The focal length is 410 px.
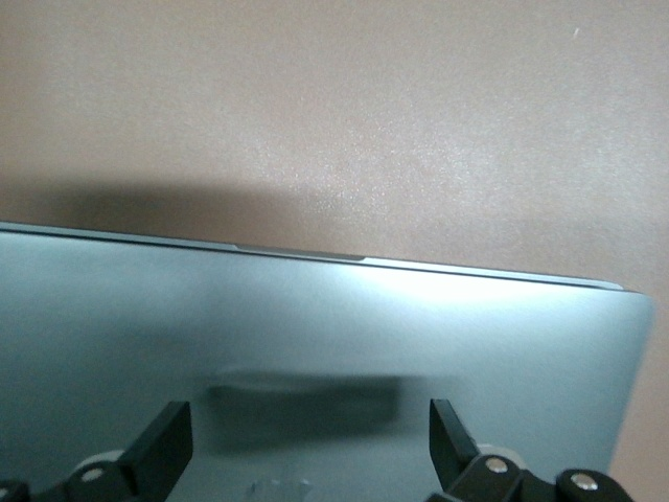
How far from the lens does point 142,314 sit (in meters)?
0.16

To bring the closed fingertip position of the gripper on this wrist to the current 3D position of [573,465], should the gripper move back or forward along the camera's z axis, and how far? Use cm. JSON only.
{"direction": "forward", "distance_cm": 2.2}

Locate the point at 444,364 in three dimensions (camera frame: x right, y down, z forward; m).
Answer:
(0.047, 0.048, 0.177)

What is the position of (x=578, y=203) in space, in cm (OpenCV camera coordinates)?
(11.0, -2.4, 18.3)

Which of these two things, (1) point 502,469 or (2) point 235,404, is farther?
(2) point 235,404

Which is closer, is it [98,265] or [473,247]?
[98,265]

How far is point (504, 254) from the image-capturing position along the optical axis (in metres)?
0.18

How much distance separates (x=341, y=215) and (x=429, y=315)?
0.06 meters

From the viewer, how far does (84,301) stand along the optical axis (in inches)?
6.19

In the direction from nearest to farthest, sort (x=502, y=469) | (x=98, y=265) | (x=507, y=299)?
(x=502, y=469) → (x=98, y=265) → (x=507, y=299)

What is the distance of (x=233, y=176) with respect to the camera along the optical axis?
16.9 centimetres

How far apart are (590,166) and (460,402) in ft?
0.40

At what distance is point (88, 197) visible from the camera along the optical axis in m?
0.17

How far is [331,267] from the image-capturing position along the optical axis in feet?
0.55

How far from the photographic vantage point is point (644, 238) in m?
0.19

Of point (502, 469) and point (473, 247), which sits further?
point (473, 247)

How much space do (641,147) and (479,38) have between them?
0.09 metres

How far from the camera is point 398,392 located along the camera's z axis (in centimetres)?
17.6

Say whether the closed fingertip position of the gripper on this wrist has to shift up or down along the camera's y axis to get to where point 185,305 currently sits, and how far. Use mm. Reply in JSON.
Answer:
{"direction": "up", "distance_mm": 42}

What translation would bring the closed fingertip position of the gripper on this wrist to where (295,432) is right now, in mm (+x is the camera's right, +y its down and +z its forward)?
(-8, 14, 9)

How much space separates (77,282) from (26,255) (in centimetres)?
2.1

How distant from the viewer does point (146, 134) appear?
0.537 feet

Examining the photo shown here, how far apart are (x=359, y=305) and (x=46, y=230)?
0.426 feet

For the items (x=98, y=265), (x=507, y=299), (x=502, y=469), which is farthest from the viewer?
(x=507, y=299)

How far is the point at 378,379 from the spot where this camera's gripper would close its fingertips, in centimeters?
3.1

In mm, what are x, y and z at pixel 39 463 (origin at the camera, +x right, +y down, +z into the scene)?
(-122, 85, 165)

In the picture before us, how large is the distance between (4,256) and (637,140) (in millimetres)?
269
